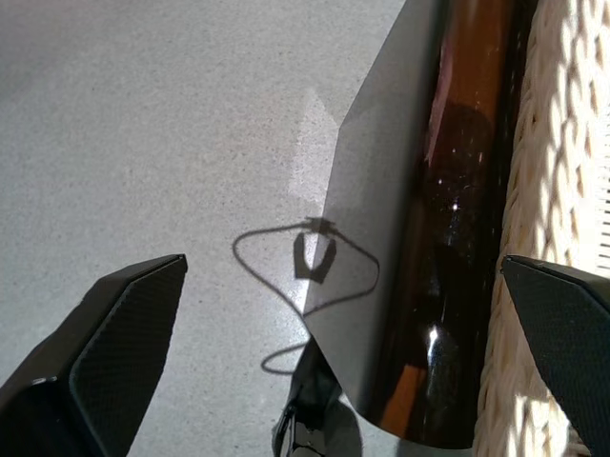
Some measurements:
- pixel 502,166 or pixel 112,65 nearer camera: pixel 502,166
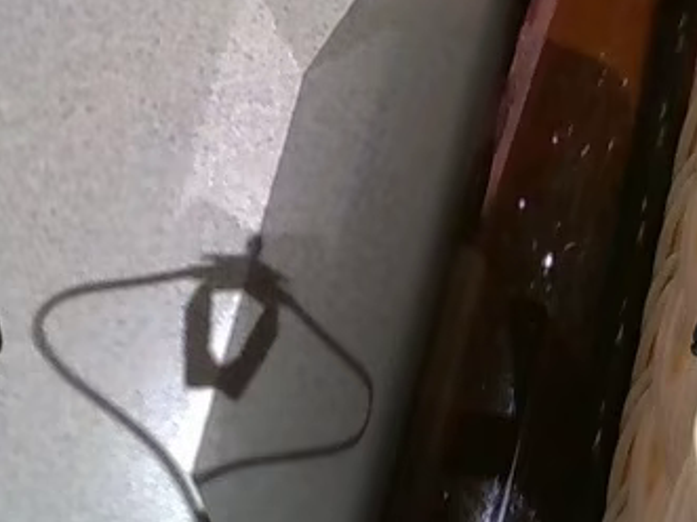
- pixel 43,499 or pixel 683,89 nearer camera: pixel 683,89
